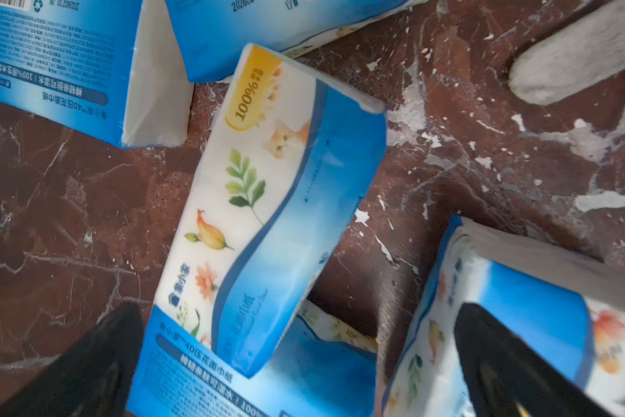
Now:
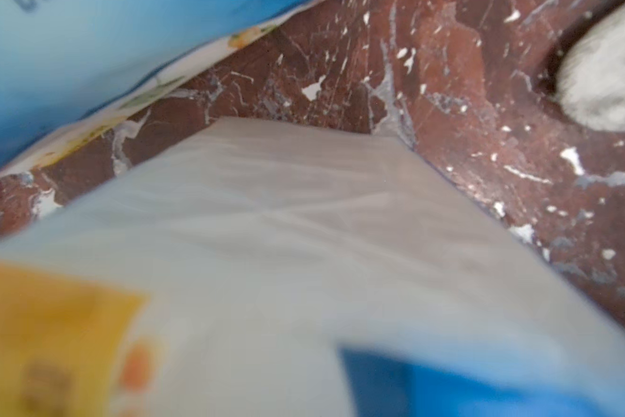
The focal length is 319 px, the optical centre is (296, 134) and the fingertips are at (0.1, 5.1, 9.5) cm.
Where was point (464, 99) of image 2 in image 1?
[457, 79]
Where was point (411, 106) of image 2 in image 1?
[426, 80]
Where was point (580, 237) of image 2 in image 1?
[520, 169]
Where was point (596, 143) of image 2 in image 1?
[533, 113]
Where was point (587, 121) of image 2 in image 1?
[522, 96]
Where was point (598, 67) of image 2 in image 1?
[532, 68]
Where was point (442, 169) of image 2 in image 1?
[440, 118]
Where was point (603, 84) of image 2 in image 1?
[536, 78]
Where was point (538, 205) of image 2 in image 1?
[496, 146]
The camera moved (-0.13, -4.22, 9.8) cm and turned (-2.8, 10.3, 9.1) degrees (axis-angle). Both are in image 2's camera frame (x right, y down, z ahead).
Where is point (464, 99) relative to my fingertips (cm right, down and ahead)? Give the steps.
In image 1: (457, 79)
Lens distortion: small
With the camera's turn undone = (457, 79) rotated by (2.8, -10.3, -9.1) degrees = (381, 48)
Parallax in x = 381 − 464 = -83 px
Pixels from centre = 381 − 296 = 85 px
Depth = (focal length × move right − pixels from centre × move ahead) / parallax = (319 × (-0.13) − 85 × 9.8) / (-83) = (-41.47 − 833) / (-83) = -874.47 / (-83) = 10.5 cm
Right of the camera = (x − centre x) × depth / focal length = (464 − 296) × 10.5 / 319 = 5.5 cm
Down from the camera = (y − centre y) × depth / focal length = (99 − 134) × 10.5 / 319 = -1.2 cm
From the fingertips = (right, down, depth) − fingertips = (5.5, -1.2, 10.5) − (0.1, 5.1, 9.5) = (5.4, -6.3, 1.0) cm
If I closed now, would that point be between the fingertips? no
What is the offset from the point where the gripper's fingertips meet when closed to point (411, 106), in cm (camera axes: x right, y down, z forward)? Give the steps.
In image 1: (426, 80)
Lens distortion: small
With the camera's turn undone = (426, 80) rotated by (2.8, -10.3, -9.1) degrees = (354, 52)
Parallax in x = 354 − 411 = -57 px
Pixels from centre = 354 − 296 = 58 px
Depth = (focal length × move right − pixels from centre × move ahead) / parallax = (319 × (-0.13) − 58 × 9.8) / (-57) = (-41.47 − 568.4) / (-57) = -609.87 / (-57) = 10.7 cm
Right of the camera = (x − centre x) × depth / focal length = (411 − 296) × 10.7 / 319 = 3.9 cm
Down from the camera = (y − centre y) × depth / focal length = (106 − 134) × 10.7 / 319 = -0.9 cm
From the fingertips = (right, down, depth) − fingertips = (3.9, -0.9, 10.7) − (0.1, 5.1, 9.5) = (3.8, -6.0, 1.2) cm
If I closed now, would that point be between the fingertips? no
